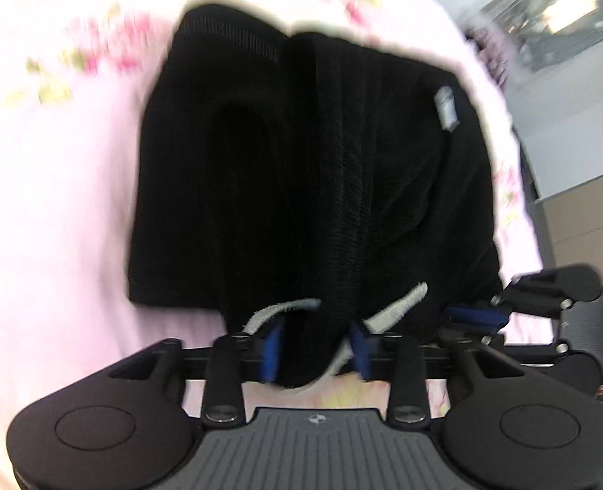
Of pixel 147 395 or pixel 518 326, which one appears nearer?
pixel 147 395

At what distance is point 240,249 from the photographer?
0.530ft

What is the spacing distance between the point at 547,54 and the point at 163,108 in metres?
2.688

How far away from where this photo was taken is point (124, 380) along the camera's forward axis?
2.63 inches

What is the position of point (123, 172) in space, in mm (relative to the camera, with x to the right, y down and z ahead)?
(-110, -44, 170)

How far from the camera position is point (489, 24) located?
56.70 inches

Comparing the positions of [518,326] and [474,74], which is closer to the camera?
[518,326]

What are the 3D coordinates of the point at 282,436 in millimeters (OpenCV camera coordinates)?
(-4, 38, 54)

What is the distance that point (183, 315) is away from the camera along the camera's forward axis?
167 millimetres

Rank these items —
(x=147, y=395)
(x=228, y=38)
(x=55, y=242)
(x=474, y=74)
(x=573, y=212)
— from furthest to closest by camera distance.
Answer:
(x=573, y=212)
(x=474, y=74)
(x=228, y=38)
(x=55, y=242)
(x=147, y=395)

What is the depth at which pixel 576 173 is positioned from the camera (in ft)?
6.398

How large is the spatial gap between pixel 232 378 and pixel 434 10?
0.813 m

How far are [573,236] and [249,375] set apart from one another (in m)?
2.902

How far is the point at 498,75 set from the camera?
1423 millimetres

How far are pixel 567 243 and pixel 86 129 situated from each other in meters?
2.960

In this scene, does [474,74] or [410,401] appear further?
[474,74]

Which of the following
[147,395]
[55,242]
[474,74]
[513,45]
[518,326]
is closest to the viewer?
[147,395]

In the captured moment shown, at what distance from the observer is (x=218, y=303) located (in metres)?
0.165

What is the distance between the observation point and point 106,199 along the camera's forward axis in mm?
162

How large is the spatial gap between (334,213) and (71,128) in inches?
6.89

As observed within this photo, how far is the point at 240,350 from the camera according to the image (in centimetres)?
9.6

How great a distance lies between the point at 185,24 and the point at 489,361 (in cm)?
24.6

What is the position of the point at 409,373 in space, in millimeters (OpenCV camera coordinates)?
(28, 34, 77)
